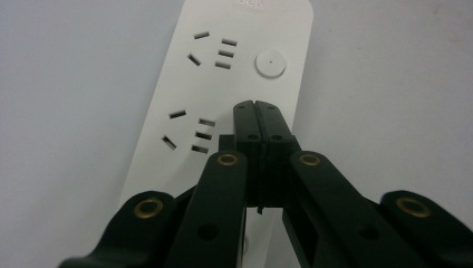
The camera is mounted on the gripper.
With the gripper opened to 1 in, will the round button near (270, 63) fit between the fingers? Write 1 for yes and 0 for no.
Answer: 1
